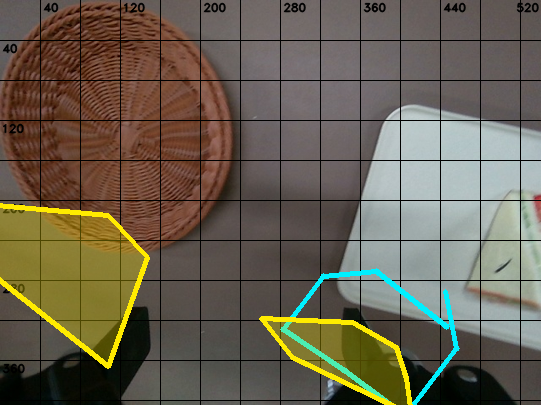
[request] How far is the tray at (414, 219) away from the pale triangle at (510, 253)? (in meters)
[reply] 0.123 meters.
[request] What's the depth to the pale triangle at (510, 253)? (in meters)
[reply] 0.409 meters.
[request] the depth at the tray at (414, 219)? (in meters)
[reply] 0.423 meters.
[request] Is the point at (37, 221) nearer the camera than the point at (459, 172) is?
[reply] No.
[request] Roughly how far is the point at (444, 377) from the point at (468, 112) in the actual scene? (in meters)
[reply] 0.380 meters.
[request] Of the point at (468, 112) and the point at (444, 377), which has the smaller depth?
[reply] The point at (444, 377).
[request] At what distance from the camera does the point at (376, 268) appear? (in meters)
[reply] 0.443 meters.
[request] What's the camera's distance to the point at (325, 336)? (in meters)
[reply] 0.476 meters.
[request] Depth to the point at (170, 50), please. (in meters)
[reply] 0.382 meters.
